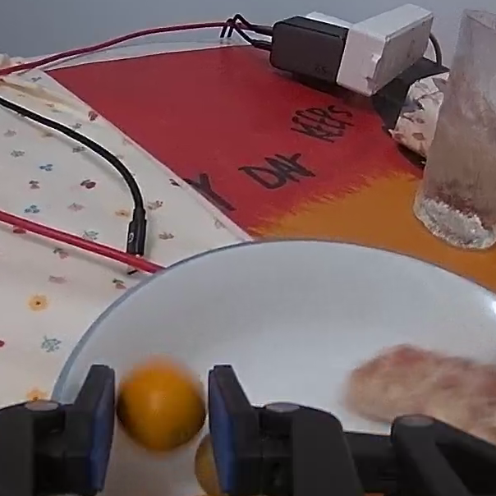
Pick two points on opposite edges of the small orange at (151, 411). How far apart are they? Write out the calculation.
Real size ~ 2.1 cm
Endpoints: (125, 429), (197, 380)
Apparent size = sqrt((197 - 125)**2 + (429 - 380)**2) = 87 px
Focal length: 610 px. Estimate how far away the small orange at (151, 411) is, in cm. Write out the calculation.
Depth = focal length * real size / apparent size = 610 * 2.1 / 87 = 14.7 cm
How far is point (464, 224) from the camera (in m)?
0.33
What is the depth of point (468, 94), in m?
0.29
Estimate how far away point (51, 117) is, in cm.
37.9
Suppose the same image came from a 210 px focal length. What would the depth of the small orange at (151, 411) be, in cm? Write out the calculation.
Depth = focal length * real size / apparent size = 210 * 2.1 / 87 = 5.1 cm
